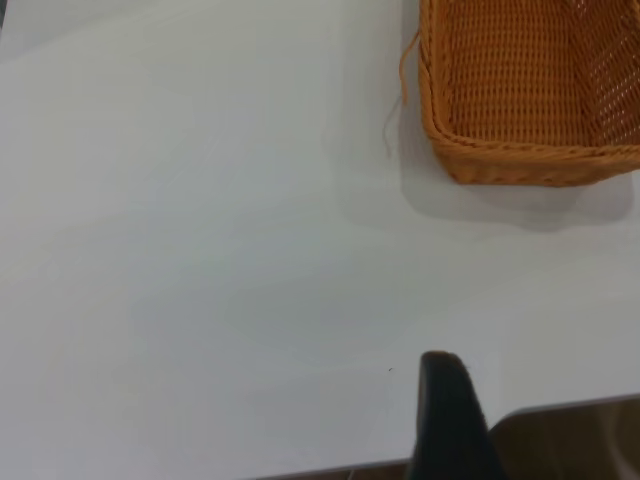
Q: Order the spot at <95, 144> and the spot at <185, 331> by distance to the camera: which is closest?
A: the spot at <185, 331>
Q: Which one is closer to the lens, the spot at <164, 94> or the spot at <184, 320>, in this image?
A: That's the spot at <184, 320>.
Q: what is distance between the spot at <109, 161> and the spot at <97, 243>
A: It's about 0.086 m.
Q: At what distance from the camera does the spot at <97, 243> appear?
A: Its depth is about 0.533 m.
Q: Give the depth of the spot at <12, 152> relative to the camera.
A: Estimated at 0.579 m.
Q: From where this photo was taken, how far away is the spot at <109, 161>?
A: It's roughly 0.572 m from the lens.
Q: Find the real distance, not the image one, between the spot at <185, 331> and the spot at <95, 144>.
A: Best guess: 0.214 m.
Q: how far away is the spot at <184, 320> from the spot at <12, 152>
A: Close to 0.246 m.
